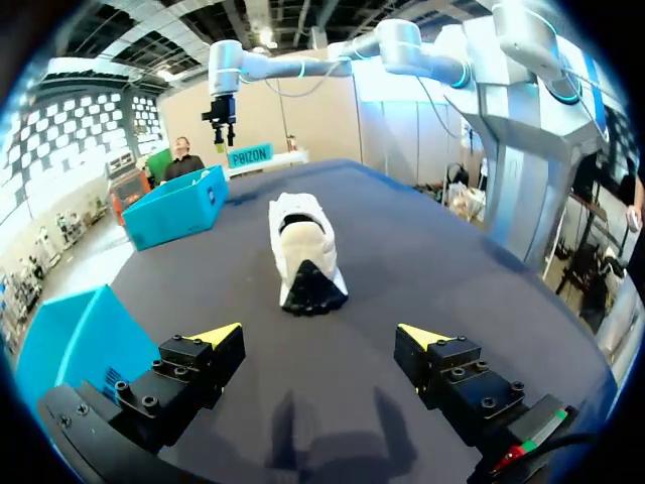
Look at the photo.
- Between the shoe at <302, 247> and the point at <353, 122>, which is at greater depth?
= point at <353, 122>
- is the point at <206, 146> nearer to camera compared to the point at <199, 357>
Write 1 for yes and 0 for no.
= 0
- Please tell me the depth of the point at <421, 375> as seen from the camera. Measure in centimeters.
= 7
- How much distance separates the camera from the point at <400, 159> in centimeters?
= 231
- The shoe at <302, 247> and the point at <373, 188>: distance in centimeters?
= 52
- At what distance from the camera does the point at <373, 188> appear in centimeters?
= 68
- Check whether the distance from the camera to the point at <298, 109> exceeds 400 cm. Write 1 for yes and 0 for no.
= 0
